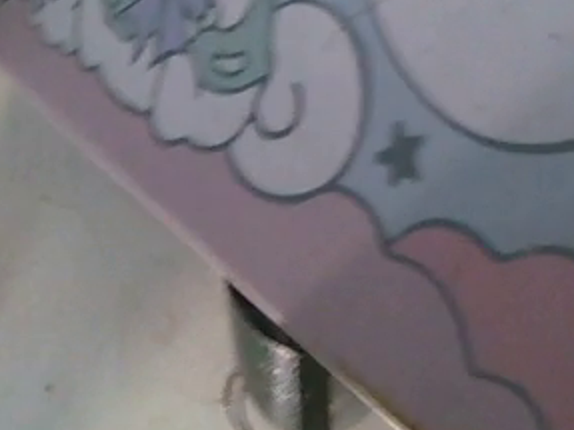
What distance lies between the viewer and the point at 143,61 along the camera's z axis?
0.104 m

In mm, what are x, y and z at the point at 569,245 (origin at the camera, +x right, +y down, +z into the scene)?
(22, 2, 61)

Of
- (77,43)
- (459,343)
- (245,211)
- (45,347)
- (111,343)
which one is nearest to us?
(459,343)

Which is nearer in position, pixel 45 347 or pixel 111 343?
pixel 111 343

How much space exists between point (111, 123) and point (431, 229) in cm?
5.5

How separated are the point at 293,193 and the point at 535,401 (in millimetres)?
33

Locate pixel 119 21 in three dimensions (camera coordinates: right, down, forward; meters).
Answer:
(-0.023, -0.026, 0.109)

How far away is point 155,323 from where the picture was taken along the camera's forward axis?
0.225 metres

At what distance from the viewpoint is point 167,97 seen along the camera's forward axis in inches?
3.91

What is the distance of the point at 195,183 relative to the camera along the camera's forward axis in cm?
9.4

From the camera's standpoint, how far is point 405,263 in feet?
0.235

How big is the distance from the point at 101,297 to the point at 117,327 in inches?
0.50

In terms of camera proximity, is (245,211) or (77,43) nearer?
(245,211)

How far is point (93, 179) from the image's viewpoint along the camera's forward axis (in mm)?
254

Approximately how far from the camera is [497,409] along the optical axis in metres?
0.065

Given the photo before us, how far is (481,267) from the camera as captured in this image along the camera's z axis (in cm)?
6.6

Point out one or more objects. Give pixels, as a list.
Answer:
- padlock (277, 375)

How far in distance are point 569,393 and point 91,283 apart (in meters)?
0.207
